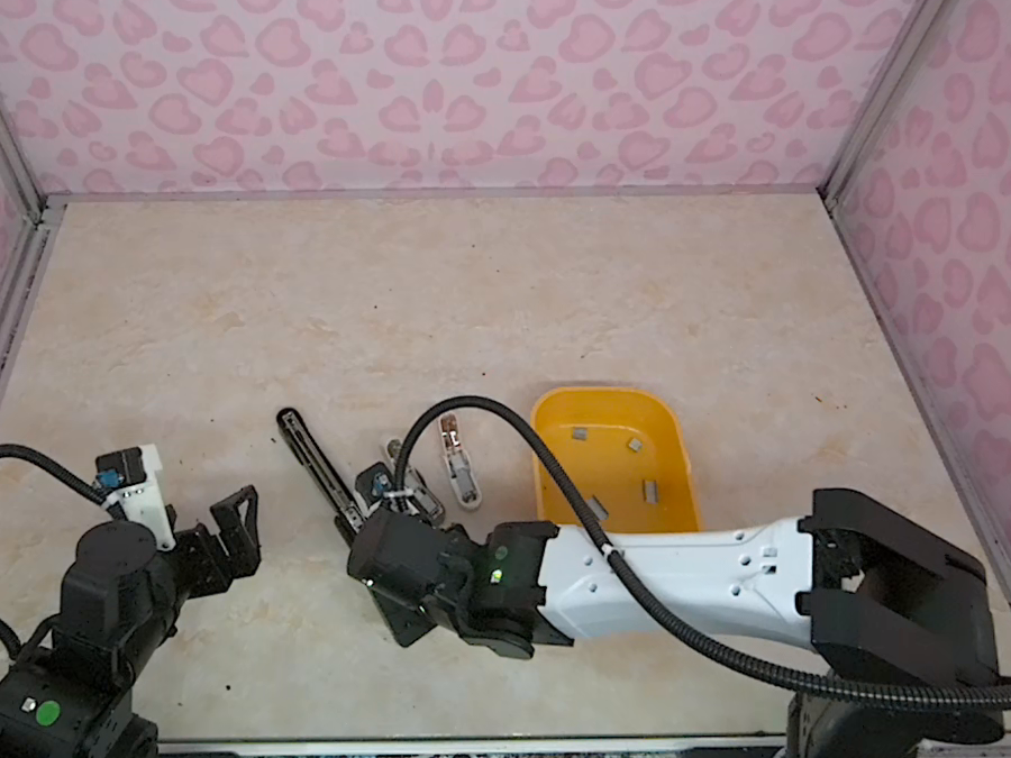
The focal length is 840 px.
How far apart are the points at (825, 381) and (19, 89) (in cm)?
110.1
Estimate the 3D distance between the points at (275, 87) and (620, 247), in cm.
52.5
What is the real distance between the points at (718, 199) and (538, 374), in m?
0.426
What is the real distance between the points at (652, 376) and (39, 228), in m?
0.877
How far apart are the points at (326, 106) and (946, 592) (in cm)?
88.4
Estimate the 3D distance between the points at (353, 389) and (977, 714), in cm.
69.6
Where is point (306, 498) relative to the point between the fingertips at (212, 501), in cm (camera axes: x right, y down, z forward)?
7.8, 3.1, 12.3
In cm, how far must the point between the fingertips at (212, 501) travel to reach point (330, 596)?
16.8
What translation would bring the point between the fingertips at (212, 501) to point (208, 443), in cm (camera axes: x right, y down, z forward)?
-4.1, -2.1, 17.1
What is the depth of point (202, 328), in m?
1.091
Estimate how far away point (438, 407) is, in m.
0.720
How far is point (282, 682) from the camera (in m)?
0.818
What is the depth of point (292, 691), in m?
0.810
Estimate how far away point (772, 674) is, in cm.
41.2
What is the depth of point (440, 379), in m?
1.034
